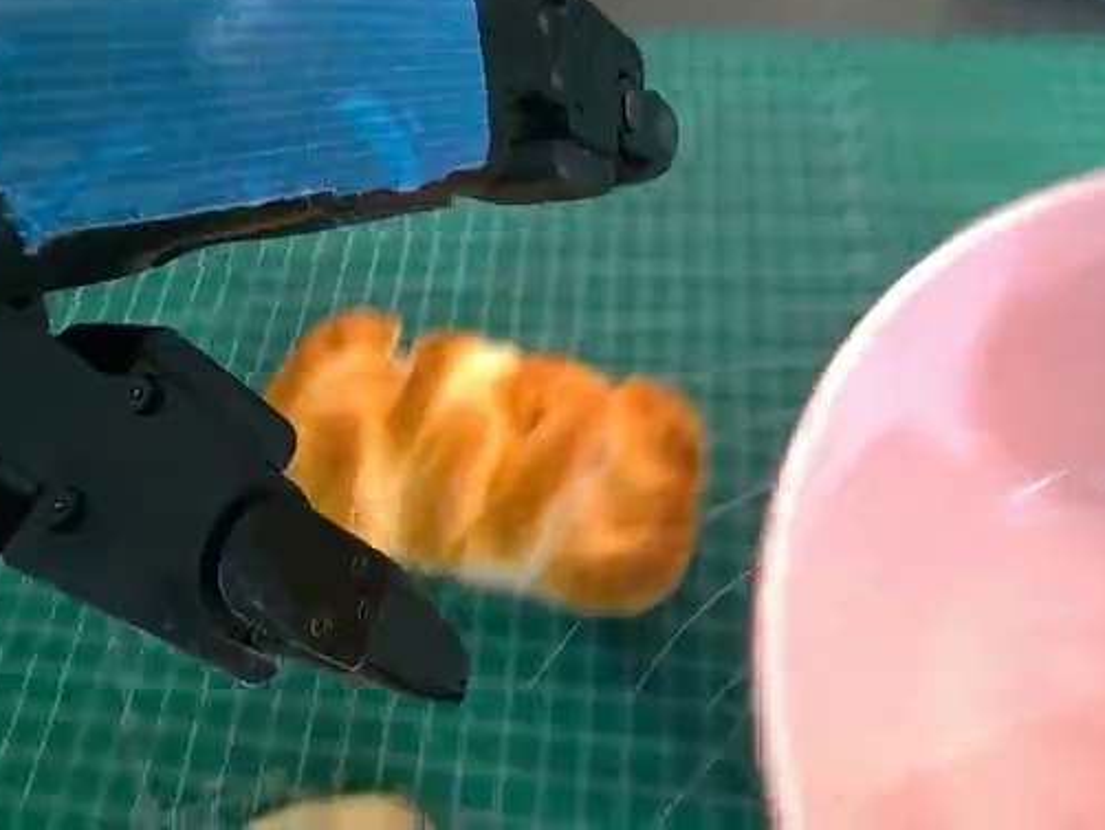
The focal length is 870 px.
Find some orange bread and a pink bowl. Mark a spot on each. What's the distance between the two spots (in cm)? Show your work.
Orange bread: pixel (502, 467), depth ≈ 21.3 cm
Pink bowl: pixel (976, 610), depth ≈ 21.4 cm
Offset across the image ≈ 12.4 cm
Depth offset = 21.4 − 21.3 = 0.1 cm
Straight-line distance = √(offset across the image² + depth offset²) = √(12.4² + 0.1²) = 12.4 cm
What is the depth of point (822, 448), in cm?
15.1
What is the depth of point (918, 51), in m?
0.318
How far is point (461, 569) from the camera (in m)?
0.216
